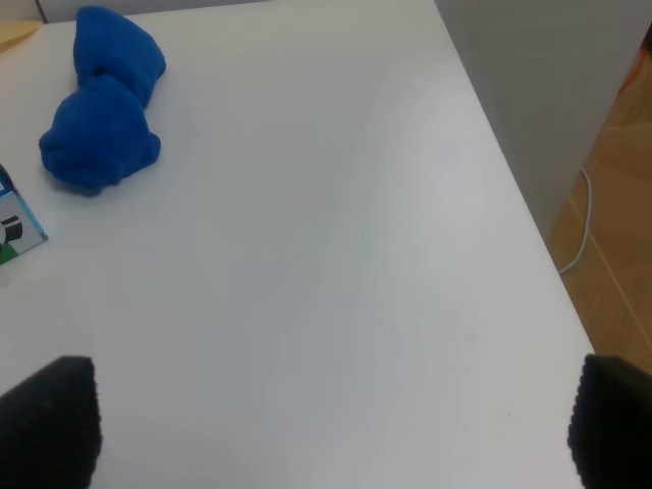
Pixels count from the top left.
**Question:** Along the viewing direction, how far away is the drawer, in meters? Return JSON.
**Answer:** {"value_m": null}

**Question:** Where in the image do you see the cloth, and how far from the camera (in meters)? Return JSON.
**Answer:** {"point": [101, 112], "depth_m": 0.461}

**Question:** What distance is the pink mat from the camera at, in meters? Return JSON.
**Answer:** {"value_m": null}

